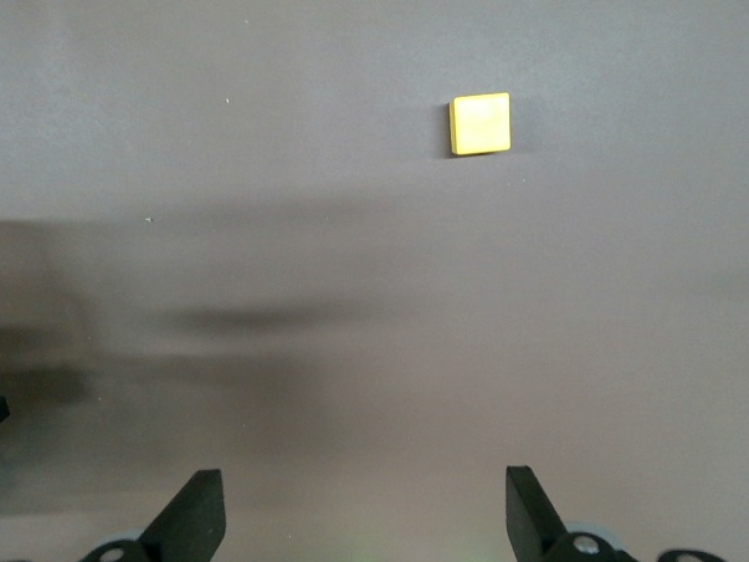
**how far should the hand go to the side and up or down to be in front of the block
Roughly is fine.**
right 9 cm, up 19 cm

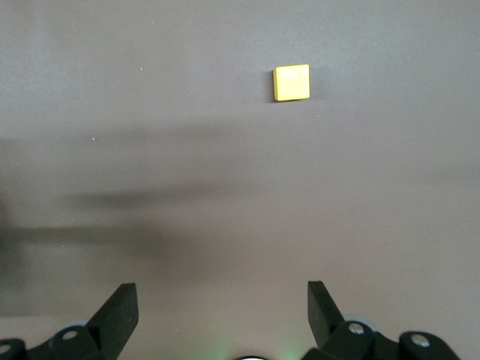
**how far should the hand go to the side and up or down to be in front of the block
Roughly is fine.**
right 9 cm, up 18 cm

